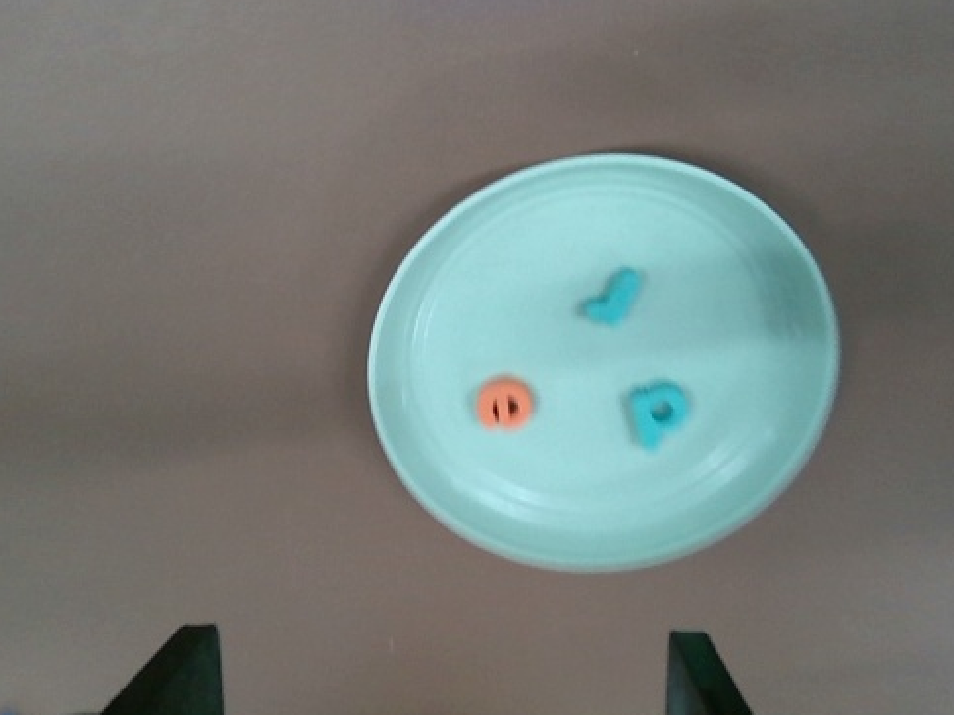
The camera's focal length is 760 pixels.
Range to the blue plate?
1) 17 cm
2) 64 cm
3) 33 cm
3) 33 cm
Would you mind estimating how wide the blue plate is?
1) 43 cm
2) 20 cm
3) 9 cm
2) 20 cm
